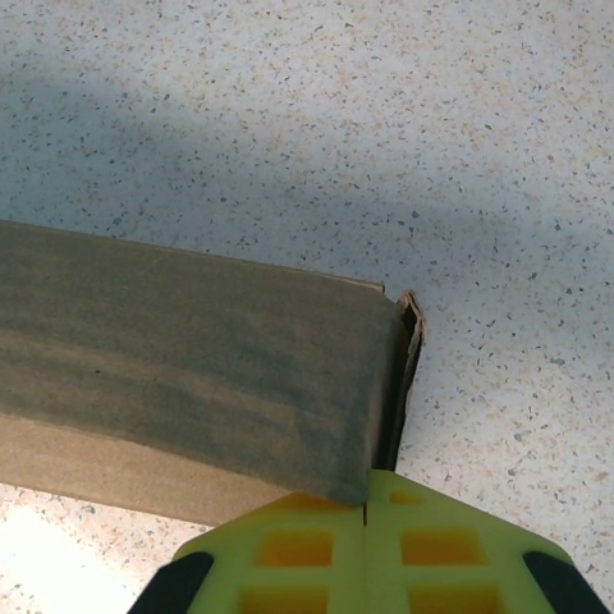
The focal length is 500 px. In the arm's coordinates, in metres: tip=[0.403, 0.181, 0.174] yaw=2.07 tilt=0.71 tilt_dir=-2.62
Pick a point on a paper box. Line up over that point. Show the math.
Paper box: pixel (165, 357)
Where the gripper would land: (372, 463)
Offset right in the picture ≈ -0.038 m
Offset up in the picture ≈ 0.026 m
Picture right, in the arm's axes = (cos(yaw), sin(yaw)) = (cos(2.07), sin(2.07)) = (-0.479, 0.878)
Picture up, in the arm's axes = (-sin(yaw), cos(yaw)) = (-0.878, -0.479)
Move = offset right × picture right + offset up × picture up = -0.038 × (-0.479, 0.878) + 0.026 × (-0.878, -0.479) = (-0.005, -0.046) m
New position = tip + move = (0.403, 0.181) + (-0.005, -0.046) = (0.398, 0.135) m
Distance to move = √((-0.005)² + (-0.046)²) = 0.046 m
Lined up to begin with (within 0.02 m)? 0.046 ≥ 0.02, so no
